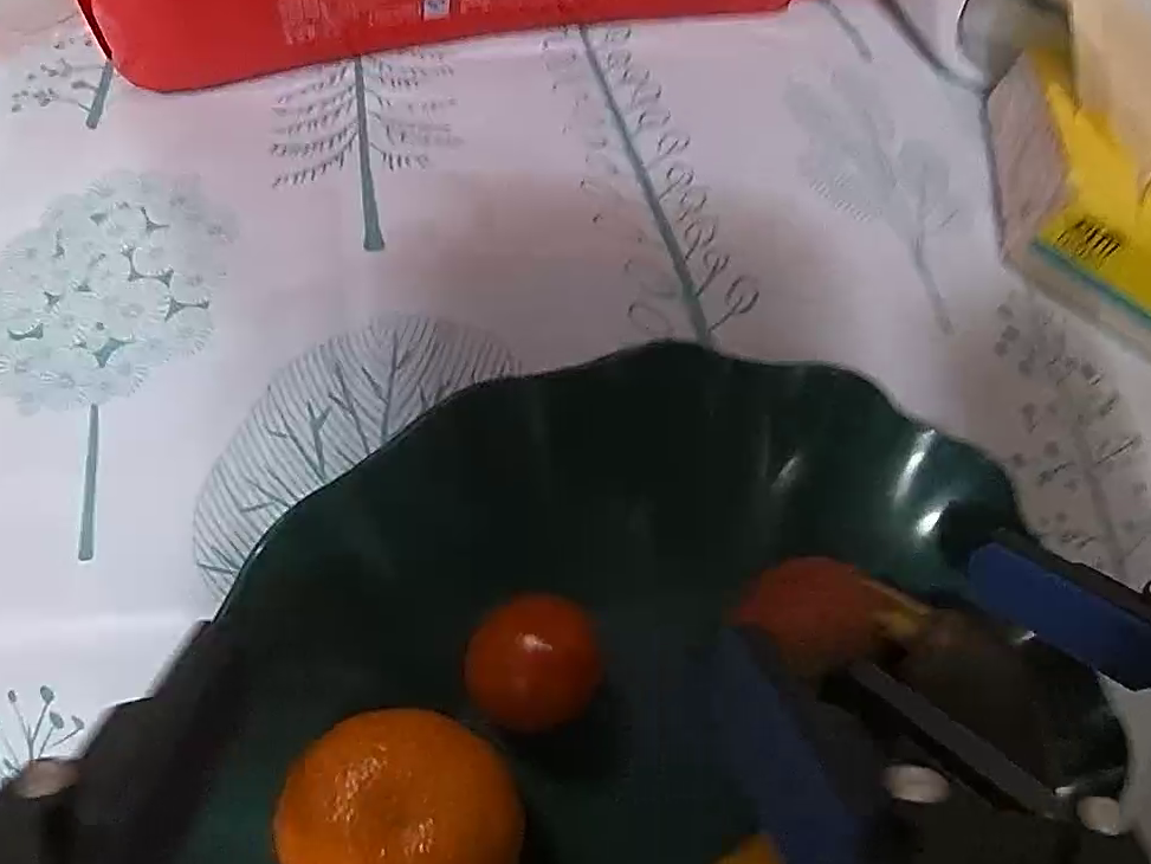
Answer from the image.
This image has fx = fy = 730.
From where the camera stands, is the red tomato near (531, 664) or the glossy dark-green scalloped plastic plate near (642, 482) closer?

red tomato

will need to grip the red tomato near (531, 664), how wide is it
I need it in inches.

1.0

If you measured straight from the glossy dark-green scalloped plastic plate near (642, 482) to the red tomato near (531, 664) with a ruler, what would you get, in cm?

5.2

